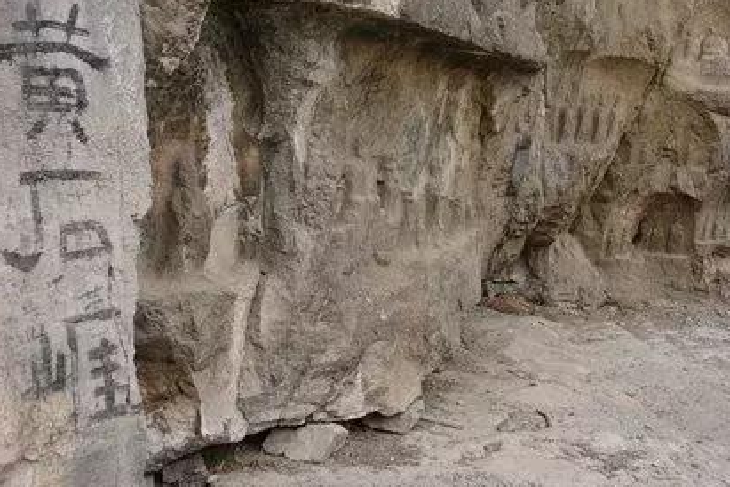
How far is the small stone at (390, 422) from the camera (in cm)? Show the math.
Edges: (363, 424), (424, 403)
Physical span ≈ 25.4 cm
Span in pixels = √((424 − 363)² + (424 − 403)²) = 65 px
Focal length ≈ 990 px
Depth = focal length × physical span / span in pixels = 990 × 25.4 / 65 = 386.9 cm
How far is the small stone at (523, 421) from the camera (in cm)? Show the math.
Edges: (496, 425), (551, 423)
Physical span ≈ 23.0 cm
Span in pixels = √((551 − 496)² + (425 − 423)²) = 55 px
Depth = focal length × physical span / span in pixels = 990 × 23.0 / 55 = 414.0 cm
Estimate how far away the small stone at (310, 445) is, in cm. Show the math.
Edges: (262, 443), (345, 442)
Physical span ≈ 29.2 cm
Span in pixels = √((345 − 262)² + (443 − 442)²) = 83 px
Depth = focal length × physical span / span in pixels = 990 × 29.2 / 83 = 348.3 cm
